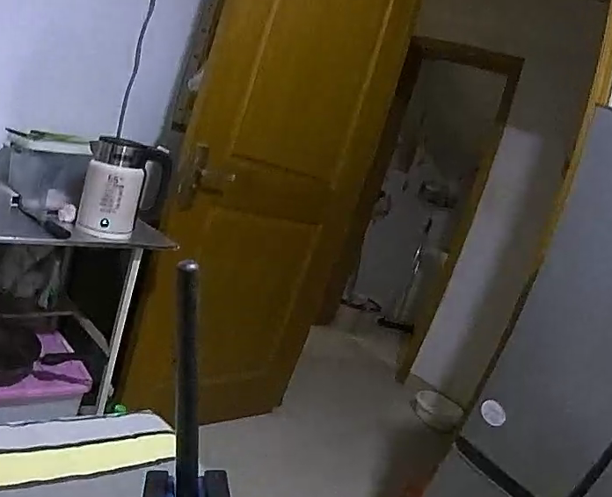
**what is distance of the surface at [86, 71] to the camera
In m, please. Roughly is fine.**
1.5

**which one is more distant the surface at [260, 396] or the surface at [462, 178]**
surface at [462, 178]

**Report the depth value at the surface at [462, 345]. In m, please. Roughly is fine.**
2.9

